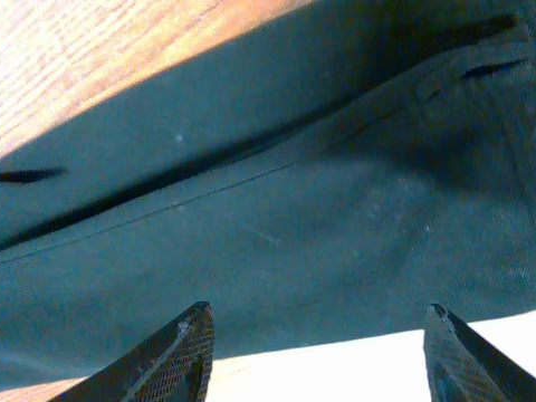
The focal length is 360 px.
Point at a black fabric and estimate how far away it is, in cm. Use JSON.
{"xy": [341, 176], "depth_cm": 18.6}
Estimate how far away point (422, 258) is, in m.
0.181
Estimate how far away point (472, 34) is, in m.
0.168
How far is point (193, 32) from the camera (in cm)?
21.2
